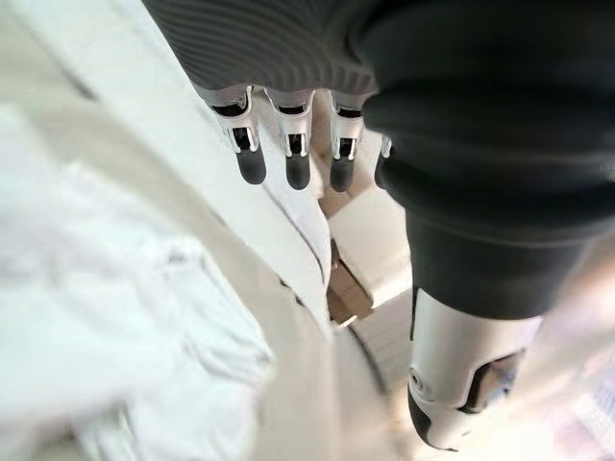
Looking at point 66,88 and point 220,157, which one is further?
point 220,157

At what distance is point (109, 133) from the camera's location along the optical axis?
343 mm

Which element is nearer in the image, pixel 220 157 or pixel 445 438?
pixel 445 438

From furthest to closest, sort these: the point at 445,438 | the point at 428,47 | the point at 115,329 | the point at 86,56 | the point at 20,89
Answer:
the point at 86,56
the point at 20,89
the point at 115,329
the point at 445,438
the point at 428,47

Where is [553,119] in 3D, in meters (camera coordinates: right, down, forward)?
(0.033, -0.018, 0.042)

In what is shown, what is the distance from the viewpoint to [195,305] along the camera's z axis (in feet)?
0.902

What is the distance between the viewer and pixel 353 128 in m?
0.144

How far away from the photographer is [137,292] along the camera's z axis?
0.230 metres

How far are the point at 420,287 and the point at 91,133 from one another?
383 mm

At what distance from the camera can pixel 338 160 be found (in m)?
0.164

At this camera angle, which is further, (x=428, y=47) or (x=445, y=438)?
(x=445, y=438)

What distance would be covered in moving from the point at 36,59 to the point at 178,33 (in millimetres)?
393

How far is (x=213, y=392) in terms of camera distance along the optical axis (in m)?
0.238

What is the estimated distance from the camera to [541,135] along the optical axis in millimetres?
43

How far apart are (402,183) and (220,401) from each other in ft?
0.801

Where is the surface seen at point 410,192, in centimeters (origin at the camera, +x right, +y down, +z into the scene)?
(1.8, -1.1, 5.9)

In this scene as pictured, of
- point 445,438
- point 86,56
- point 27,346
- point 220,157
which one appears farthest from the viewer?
point 220,157

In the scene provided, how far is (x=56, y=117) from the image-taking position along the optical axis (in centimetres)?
28.3

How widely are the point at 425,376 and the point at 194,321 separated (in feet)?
0.762

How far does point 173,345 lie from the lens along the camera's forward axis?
23.1 cm

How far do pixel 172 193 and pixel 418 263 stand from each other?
379 millimetres

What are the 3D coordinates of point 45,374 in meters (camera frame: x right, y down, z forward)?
(-0.142, 0.066, 0.152)

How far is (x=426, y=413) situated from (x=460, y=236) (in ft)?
0.183
